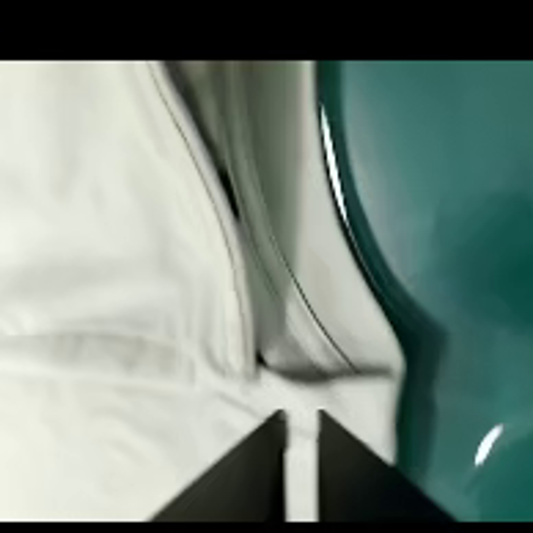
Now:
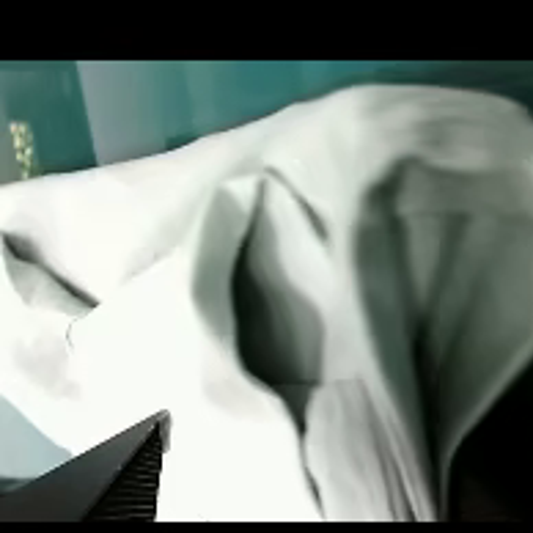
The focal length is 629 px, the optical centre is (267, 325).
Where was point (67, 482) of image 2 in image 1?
on the gripper
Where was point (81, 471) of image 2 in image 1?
on the gripper
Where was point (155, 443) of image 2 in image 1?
on the gripper
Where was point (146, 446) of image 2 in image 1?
on the gripper
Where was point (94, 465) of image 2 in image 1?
on the gripper
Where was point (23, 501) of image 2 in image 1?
on the gripper
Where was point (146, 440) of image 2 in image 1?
on the gripper
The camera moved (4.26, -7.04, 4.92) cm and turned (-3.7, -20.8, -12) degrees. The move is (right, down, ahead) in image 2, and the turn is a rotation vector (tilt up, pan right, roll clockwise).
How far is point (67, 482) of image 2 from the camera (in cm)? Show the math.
In image 1: it moves with the camera, so can't triangulate
Depth: about 12.5 cm
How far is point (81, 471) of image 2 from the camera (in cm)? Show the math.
In image 1: it moves with the camera, so can't triangulate
Depth: about 13.0 cm
